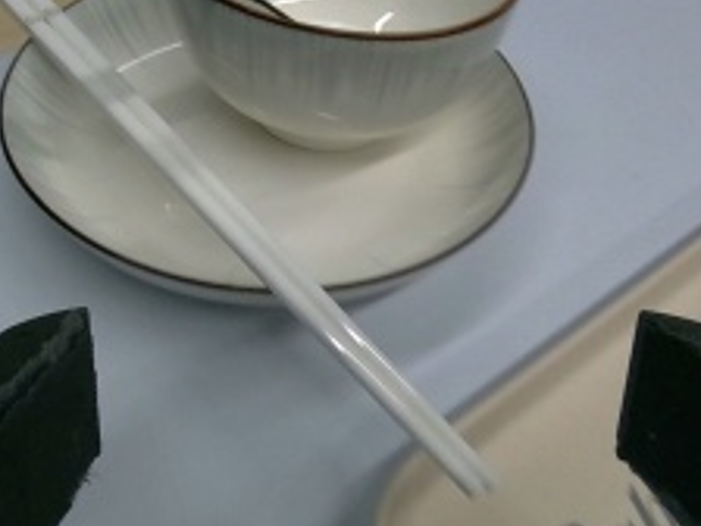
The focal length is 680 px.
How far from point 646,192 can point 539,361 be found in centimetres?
10.8

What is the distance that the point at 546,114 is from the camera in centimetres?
30.3

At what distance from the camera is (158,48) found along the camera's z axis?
0.273m

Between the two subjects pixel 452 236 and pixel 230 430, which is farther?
pixel 452 236

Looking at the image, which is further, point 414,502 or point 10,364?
point 414,502

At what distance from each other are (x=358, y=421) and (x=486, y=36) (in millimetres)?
120

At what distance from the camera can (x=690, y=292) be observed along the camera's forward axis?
9.48 inches

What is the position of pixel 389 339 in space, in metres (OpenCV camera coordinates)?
(0.012, 0.025, 0.217)

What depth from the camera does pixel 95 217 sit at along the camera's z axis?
0.724ft

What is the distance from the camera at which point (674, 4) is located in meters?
0.377

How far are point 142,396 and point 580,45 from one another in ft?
0.879

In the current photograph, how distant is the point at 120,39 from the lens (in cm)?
26.6

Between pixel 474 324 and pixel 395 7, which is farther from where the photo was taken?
pixel 395 7

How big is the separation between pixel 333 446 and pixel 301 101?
102 millimetres

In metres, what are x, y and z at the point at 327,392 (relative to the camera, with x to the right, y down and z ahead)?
(-0.007, 0.039, 0.201)

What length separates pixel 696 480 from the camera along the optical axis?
0.085 m

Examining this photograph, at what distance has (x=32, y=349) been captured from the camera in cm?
7.9

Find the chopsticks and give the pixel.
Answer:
(264, 242)
